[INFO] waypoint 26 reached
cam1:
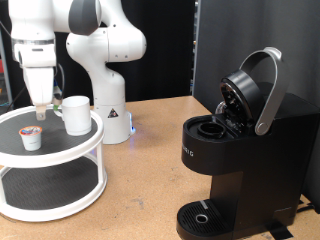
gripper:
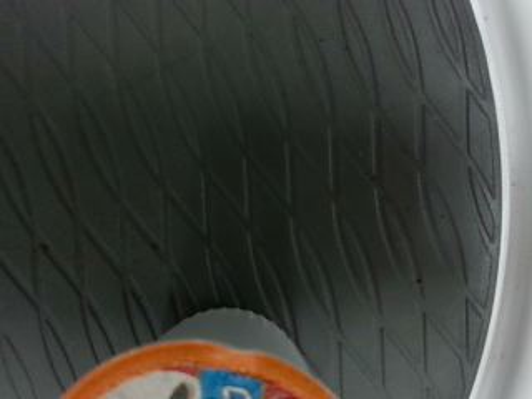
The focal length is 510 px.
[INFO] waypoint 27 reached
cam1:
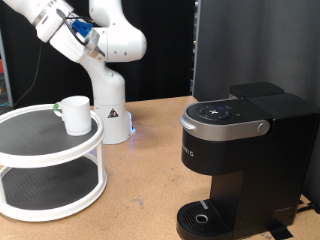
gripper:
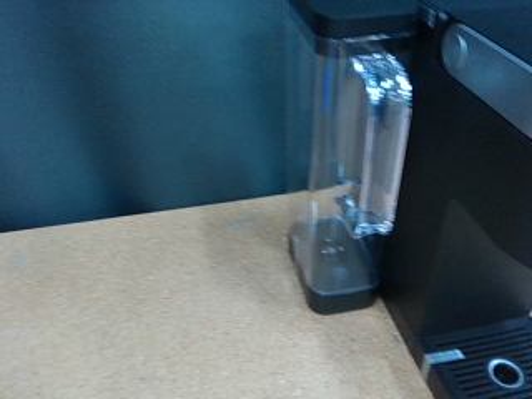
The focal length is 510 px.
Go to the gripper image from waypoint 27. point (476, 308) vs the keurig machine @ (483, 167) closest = The keurig machine @ (483, 167).
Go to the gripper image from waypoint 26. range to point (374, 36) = 111 millimeters.
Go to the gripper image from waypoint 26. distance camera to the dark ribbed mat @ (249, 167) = 112 millimeters.
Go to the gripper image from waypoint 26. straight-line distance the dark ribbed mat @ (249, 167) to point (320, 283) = 30 millimeters.
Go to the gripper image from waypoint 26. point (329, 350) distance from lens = 115 millimeters.
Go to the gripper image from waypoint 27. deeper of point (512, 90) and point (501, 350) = Point (501, 350).
